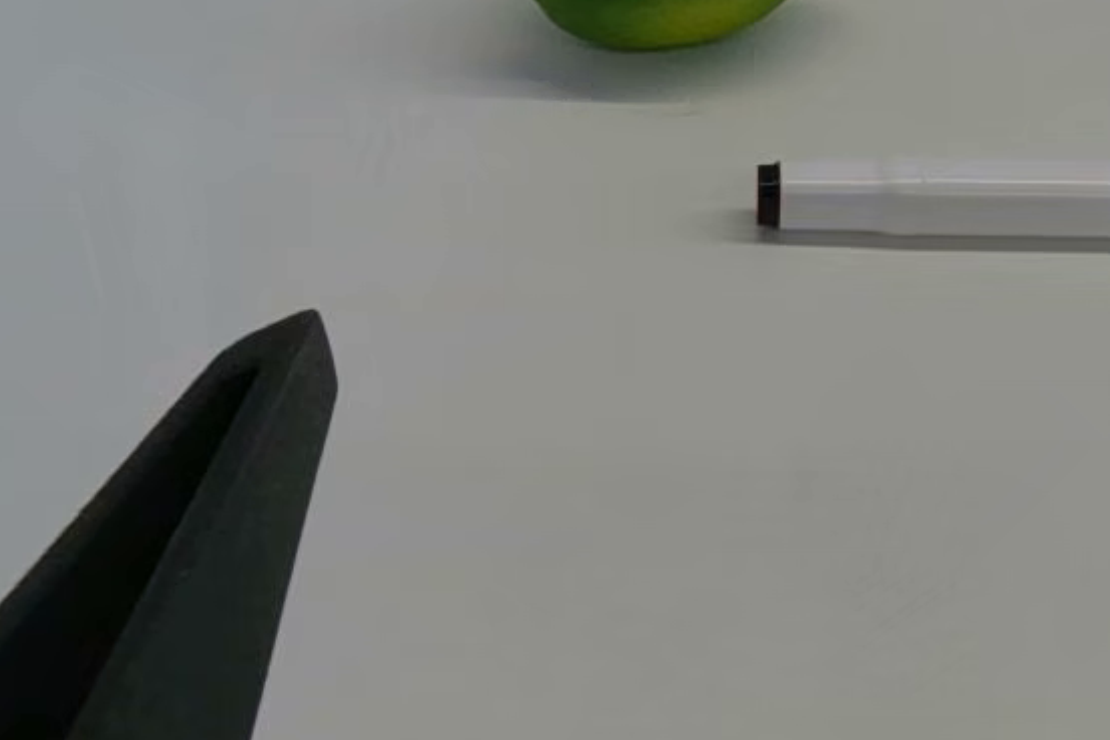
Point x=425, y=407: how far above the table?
Point x=425, y=407 is 0.000 m above the table.
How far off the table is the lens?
The lens's height over the table is 0.170 m.
